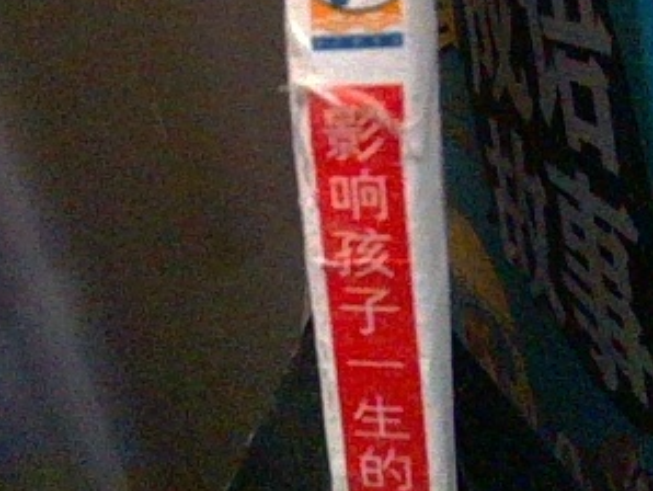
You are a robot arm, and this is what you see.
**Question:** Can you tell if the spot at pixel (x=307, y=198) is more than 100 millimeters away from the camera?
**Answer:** No

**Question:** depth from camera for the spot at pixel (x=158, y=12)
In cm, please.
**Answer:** Looks like 38.4 centimeters.

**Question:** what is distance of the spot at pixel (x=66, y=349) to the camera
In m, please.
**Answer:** Its depth is about 0.438 meters.

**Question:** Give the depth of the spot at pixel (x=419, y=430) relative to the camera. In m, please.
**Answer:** About 0.065 meters from the camera.

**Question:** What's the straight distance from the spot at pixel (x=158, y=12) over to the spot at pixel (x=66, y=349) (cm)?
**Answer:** About 17.4 centimeters apart.

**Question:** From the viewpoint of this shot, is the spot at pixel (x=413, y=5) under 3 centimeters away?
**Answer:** No

